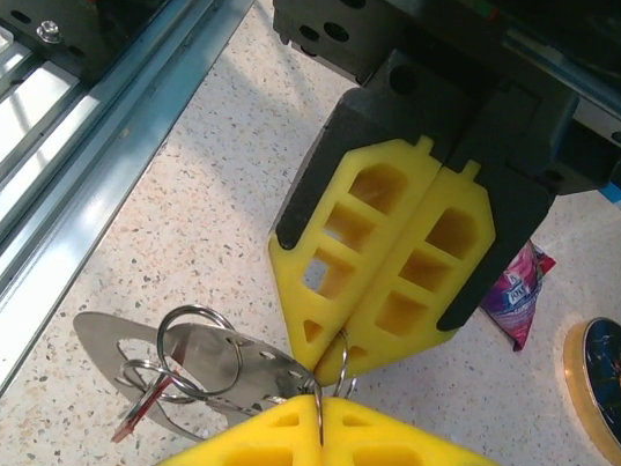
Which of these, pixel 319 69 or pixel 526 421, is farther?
pixel 319 69

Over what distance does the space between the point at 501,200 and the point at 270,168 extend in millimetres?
265

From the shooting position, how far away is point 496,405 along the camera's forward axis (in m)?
0.368

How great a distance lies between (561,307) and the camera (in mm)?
488

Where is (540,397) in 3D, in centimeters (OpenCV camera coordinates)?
(21.1, 15.0, 40.2)

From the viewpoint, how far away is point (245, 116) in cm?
36.1

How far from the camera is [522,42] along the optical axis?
0.097m

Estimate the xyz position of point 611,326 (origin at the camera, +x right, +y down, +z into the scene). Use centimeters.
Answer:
(33.0, 10.3, 48.4)

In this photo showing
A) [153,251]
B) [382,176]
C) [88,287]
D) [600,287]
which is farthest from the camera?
[600,287]

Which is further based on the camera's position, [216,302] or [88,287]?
[216,302]

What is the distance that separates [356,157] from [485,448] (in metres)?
0.330

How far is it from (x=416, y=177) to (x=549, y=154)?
0.096 ft

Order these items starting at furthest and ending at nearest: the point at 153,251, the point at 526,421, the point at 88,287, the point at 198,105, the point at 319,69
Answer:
1. the point at 319,69
2. the point at 526,421
3. the point at 198,105
4. the point at 153,251
5. the point at 88,287

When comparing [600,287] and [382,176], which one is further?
[600,287]

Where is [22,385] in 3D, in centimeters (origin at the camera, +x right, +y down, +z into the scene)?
(-13.5, 7.1, 20.8)

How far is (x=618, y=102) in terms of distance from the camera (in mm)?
103

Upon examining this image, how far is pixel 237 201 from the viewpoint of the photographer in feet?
1.052

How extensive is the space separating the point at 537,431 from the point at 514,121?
1.241ft

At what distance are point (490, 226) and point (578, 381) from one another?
41.4 centimetres

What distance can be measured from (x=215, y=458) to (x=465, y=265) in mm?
67

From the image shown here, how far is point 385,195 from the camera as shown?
10.4 cm

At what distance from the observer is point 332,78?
446 mm

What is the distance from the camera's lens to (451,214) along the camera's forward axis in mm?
103
